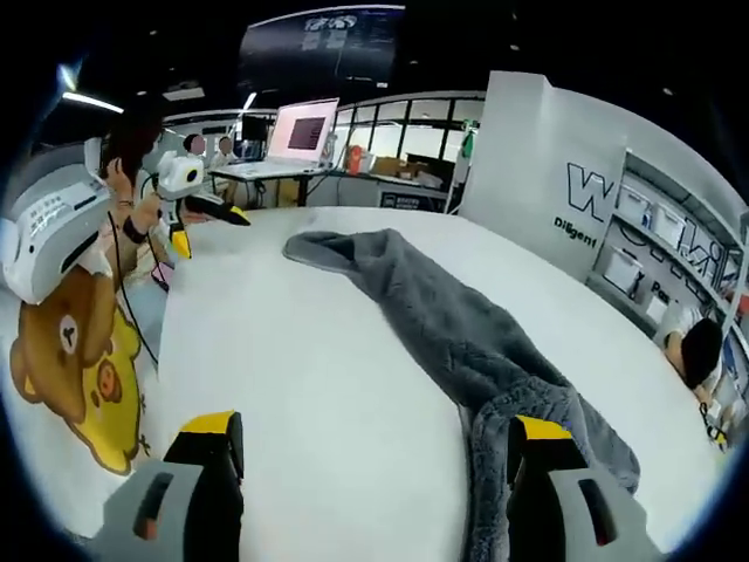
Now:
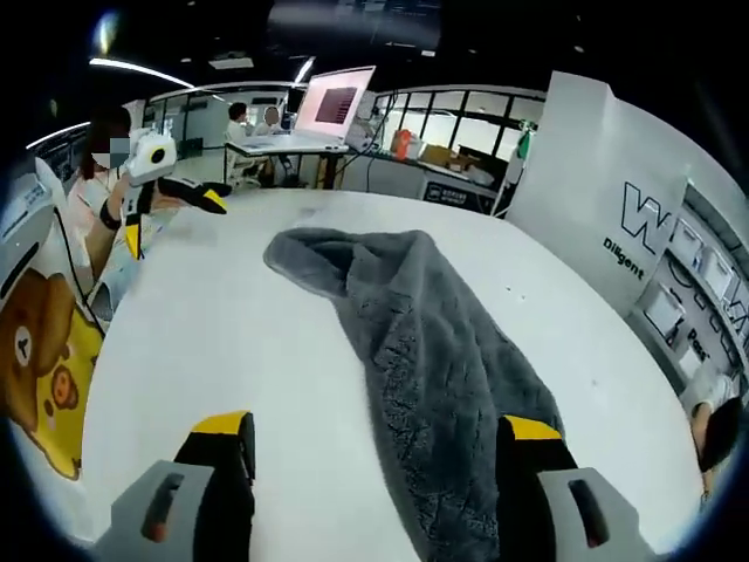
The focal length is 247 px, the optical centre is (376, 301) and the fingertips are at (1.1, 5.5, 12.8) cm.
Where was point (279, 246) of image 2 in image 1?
[296, 245]
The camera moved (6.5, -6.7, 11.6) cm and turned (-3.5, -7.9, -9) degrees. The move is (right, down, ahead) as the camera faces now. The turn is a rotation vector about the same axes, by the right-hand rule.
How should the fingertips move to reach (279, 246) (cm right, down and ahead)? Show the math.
In image 1: (296, 245)
Lens distortion: small
Without the rotation = (296, 245) rotated by (3.5, 7.9, 9) degrees = (342, 222)
Shift in x = 342 - 279 = 63 px
Pixels from centre = 342 - 376 = -34 px
Depth = (focal length * move right - pixels from centre * move ahead) / shift = (247 * 6.5 - (-34) * 11.6) / 63 = (1605.5 - (-394.4)) / 63 = 1999.9 / 63 = 31.7 cm
Right of the camera ~ -13.4 cm
Down from the camera ~ -7.6 cm
Offset = (right, down, depth) - fingertips = (-13.4, -7.6, 31.7) - (1.1, 5.5, 12.8) = (-14.5, -13.1, 18.9) cm
Would the fingertips close on that exact spot? no
